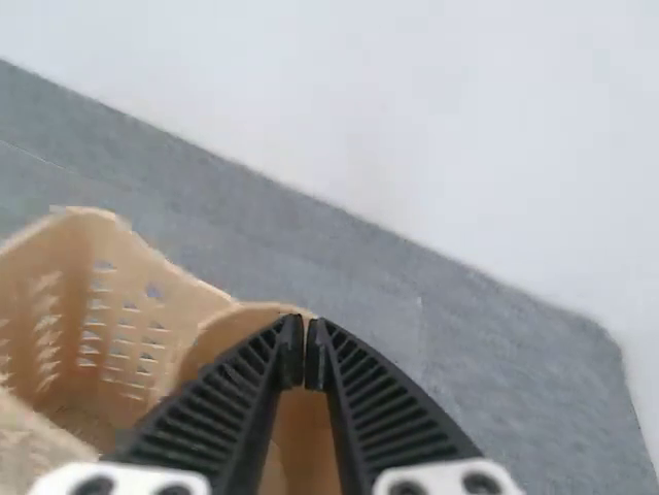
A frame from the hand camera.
> Straight-line distance, pixel [83, 411] to pixel [445, 457] (inches)?
10.7
> State how much farther from the camera pixel [320, 233] is than pixel [444, 33]. I need it in inches.
3.2
> ok so pixel [445, 457] and pixel [595, 474], which one is further away from the camera in this shot
pixel [595, 474]
> what is distance of pixel [148, 146] to the camera
I need it in inches.
17.0
